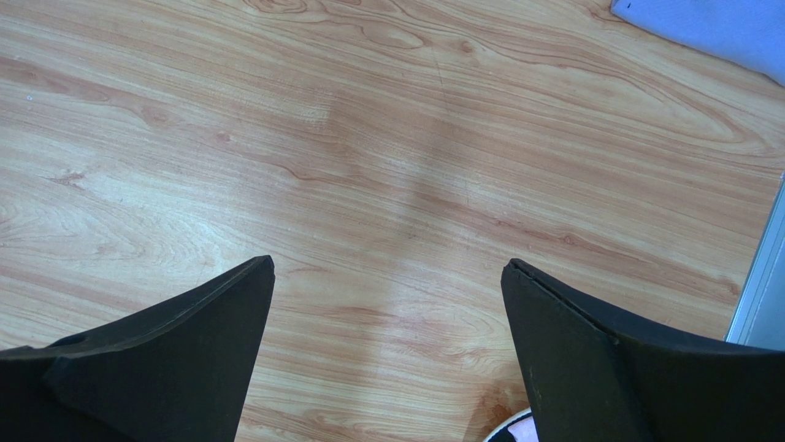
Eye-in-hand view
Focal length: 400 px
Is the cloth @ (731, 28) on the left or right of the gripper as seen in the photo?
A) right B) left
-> A)
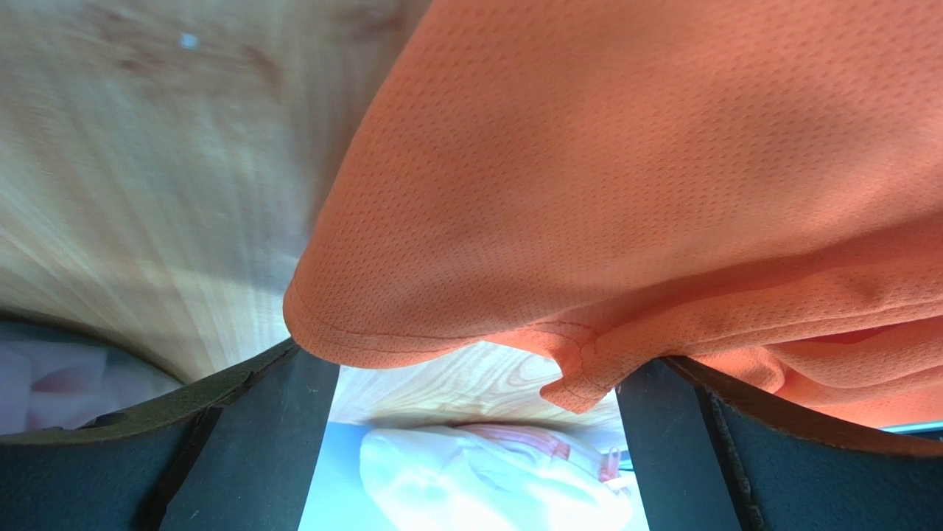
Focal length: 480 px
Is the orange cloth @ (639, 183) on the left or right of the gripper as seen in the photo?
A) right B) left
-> A)
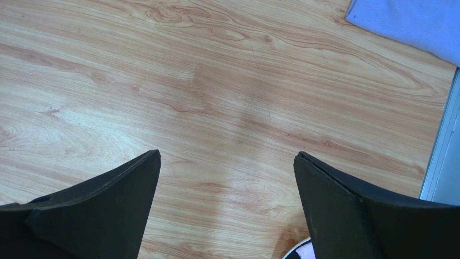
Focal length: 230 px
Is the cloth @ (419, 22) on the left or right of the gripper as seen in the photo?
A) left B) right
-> B)
